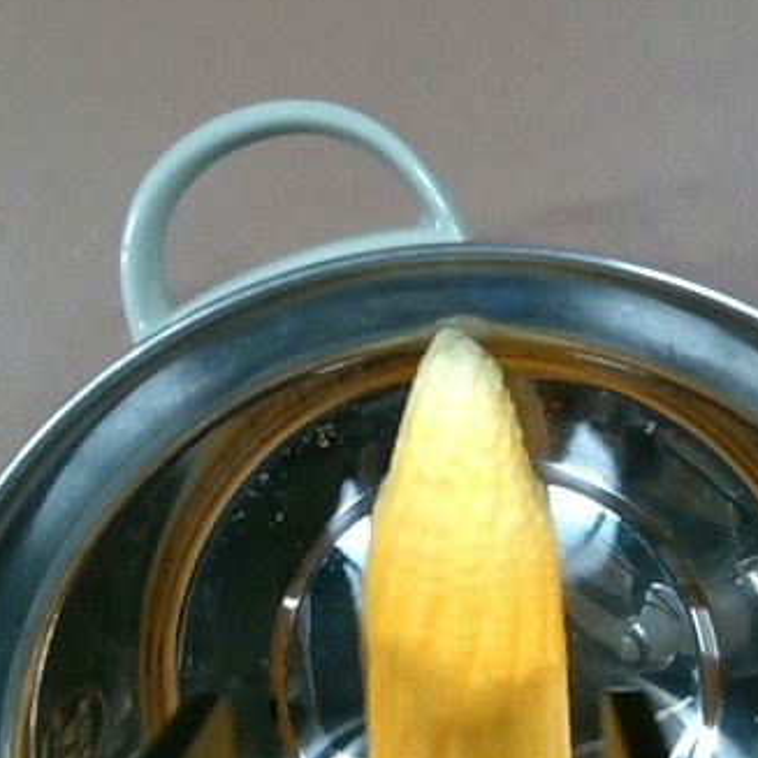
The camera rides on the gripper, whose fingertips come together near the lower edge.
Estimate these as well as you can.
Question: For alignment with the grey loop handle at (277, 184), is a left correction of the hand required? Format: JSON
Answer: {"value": true}

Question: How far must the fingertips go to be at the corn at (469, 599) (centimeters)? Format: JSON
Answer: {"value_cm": 2.4}

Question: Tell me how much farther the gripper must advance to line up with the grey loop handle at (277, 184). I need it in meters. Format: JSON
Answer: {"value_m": 0.145}

